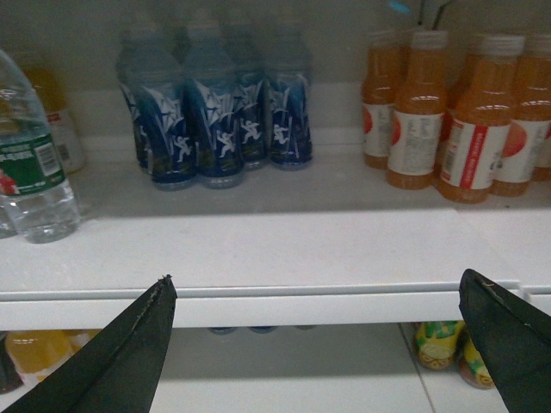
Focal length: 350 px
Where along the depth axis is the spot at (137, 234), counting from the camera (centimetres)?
40.1 centimetres, roughly.
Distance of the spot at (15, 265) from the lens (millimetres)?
354 millimetres.
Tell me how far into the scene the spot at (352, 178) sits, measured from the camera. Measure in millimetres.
Looks like 519 millimetres.
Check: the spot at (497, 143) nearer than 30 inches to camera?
Yes
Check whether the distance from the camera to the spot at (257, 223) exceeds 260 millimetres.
Yes
